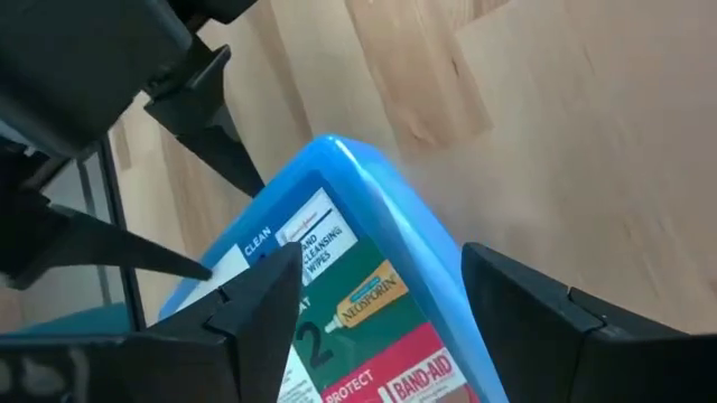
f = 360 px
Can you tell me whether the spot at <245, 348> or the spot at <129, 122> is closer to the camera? spot at <245, 348>
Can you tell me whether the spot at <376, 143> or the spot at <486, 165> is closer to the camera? spot at <486, 165>
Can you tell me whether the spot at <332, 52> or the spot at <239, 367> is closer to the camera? spot at <239, 367>
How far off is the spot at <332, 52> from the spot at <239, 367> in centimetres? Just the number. 17
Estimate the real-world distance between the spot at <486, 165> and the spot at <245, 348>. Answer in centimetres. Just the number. 13
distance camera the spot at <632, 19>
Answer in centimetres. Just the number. 13
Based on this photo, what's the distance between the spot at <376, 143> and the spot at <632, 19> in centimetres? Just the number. 11
